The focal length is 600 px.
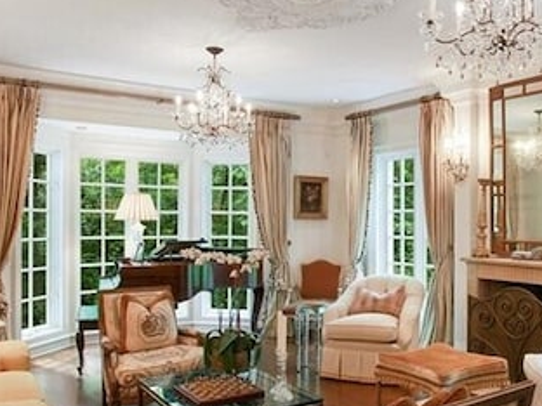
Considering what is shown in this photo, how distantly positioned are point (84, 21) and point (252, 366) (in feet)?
9.24

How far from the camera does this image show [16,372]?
3865 mm

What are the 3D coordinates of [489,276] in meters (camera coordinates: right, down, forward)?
(1.93, 0.65, 5.05)

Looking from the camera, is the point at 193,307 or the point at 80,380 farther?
the point at 193,307

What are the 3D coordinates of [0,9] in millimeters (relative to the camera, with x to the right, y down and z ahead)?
(-1799, -1310, 4625)

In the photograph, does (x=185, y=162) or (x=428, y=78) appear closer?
(x=428, y=78)

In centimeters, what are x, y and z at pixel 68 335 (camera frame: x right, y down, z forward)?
(-225, 154, 726)

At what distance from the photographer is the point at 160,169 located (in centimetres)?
781

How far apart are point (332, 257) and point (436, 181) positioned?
2.22 meters

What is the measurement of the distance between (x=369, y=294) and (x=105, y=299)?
95.1 inches

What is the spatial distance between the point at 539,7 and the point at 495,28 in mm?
1733

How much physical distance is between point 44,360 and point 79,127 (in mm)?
2453

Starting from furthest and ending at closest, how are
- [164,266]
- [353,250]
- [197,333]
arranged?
[353,250], [164,266], [197,333]

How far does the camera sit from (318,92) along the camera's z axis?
22.4 feet

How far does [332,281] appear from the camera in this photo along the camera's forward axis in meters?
7.32

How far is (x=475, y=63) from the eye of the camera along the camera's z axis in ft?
9.44

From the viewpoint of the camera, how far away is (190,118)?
5.24 metres

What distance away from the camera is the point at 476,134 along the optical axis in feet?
18.2

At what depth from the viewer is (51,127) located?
6.93m

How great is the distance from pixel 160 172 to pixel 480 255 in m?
4.21

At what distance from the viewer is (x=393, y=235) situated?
7.03 meters

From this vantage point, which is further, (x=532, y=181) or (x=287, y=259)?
(x=287, y=259)

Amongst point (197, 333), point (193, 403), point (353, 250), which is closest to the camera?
point (193, 403)
